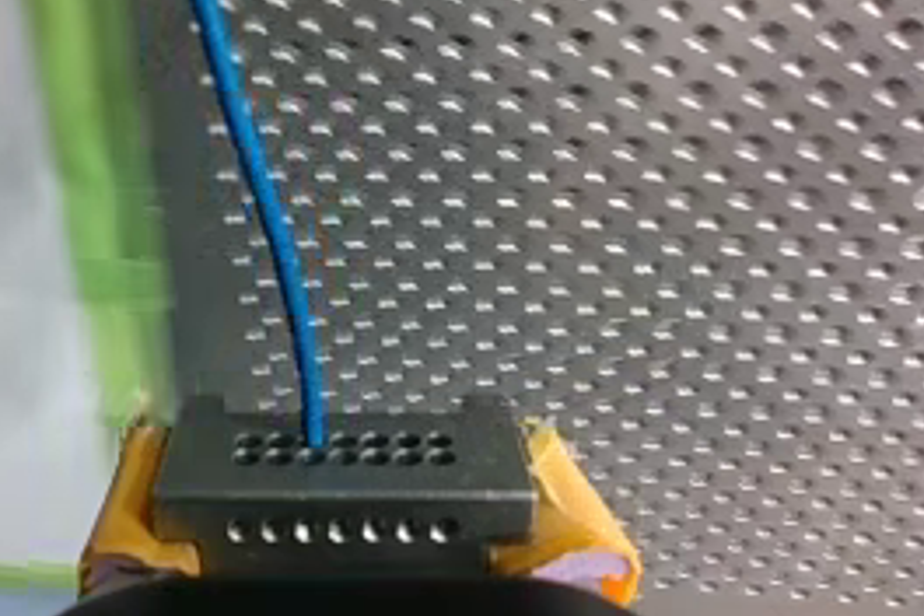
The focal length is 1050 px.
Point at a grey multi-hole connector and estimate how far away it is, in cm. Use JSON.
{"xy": [397, 502], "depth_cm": 12.2}
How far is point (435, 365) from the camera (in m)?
0.449
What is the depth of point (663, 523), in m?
0.478
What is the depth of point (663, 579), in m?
0.501
